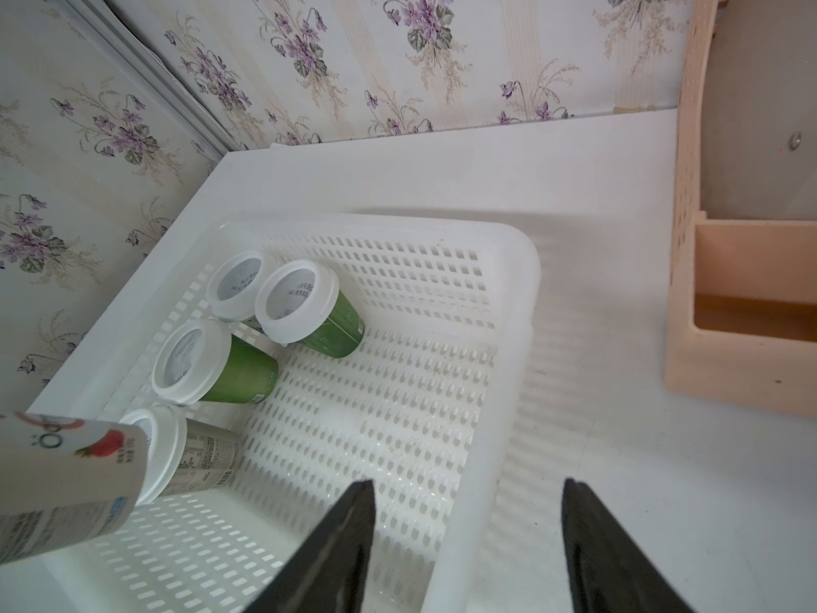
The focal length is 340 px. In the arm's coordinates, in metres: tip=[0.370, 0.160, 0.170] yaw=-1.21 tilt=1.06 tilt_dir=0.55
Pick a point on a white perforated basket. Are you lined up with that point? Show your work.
White perforated basket: at (381, 416)
Going straight down, the gripper lands at: (540, 522)
Gap right in the image ~ -0.128 m
Gap up in the image ~ 0.075 m
Image right, in the arm's axes = (cos(yaw), sin(yaw)) = (cos(-1.21), sin(-1.21)) = (0.353, -0.936)
Image up, in the arm's axes = (-sin(yaw), cos(yaw)) = (0.936, 0.353)
Move = gap right * image right + gap up * image up = -0.128 * (0.353, -0.936) + 0.075 * (0.936, 0.353) = (0.025, 0.146) m
New position = tip + move = (0.370, 0.160) + (0.025, 0.146) = (0.395, 0.306) m
Distance to move = sqrt(0.025**2 + 0.146**2) = 0.148 m
Lined up (within 0.02 m)? 0.148 >= 0.02, so no
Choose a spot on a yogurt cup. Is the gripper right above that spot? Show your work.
Yogurt cup: at (211, 367)
Going straight down, the gripper lands at: (540, 522)
Gap right in the image ~ -0.250 m
Gap up in the image ~ 0.102 m
Image right, in the arm's axes = (cos(yaw), sin(yaw)) = (cos(-1.21), sin(-1.21)) = (0.353, -0.936)
Image up, in the arm's axes = (-sin(yaw), cos(yaw)) = (0.936, 0.353)
Move = gap right * image right + gap up * image up = -0.250 * (0.353, -0.936) + 0.102 * (0.936, 0.353) = (0.007, 0.270) m
New position = tip + move = (0.370, 0.160) + (0.007, 0.270) = (0.377, 0.430) m
Distance to move = sqrt(0.007**2 + 0.270**2) = 0.270 m
Lined up (within 0.02 m)? 0.270 >= 0.02, so no
